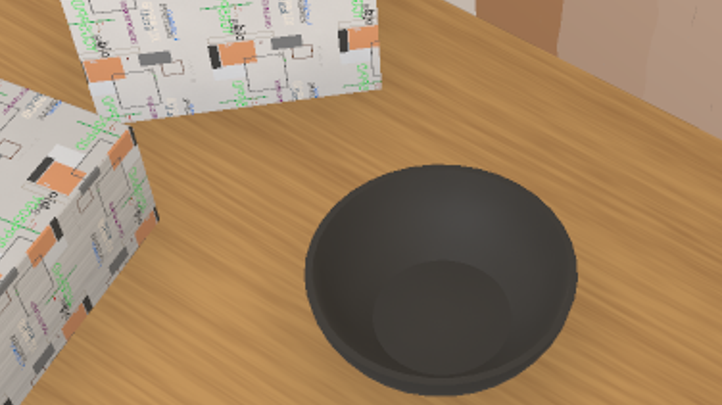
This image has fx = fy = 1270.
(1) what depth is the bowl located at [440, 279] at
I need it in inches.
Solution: 21.2 inches
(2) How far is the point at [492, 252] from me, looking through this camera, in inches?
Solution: 21.3 inches
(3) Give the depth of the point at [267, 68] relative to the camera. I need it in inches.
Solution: 23.4 inches
